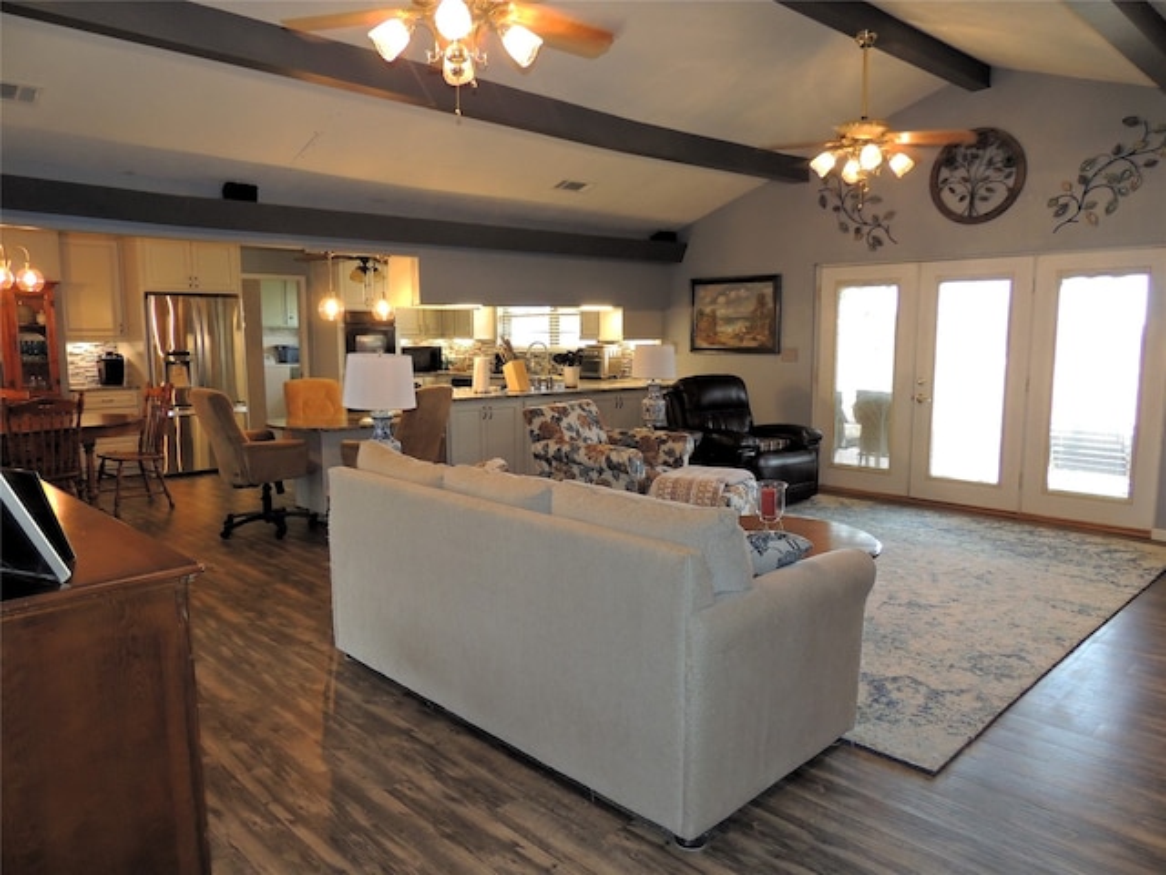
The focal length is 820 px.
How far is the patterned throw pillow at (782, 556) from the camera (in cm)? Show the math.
Edges: (749, 548), (811, 548)
True size ≈ 20.0 cm
Size in pixels = 811 − 749 = 62 px
Distance = focal length × true size ÷ size in pixels = 820 × 20.0 ÷ 62 = 264.5 cm
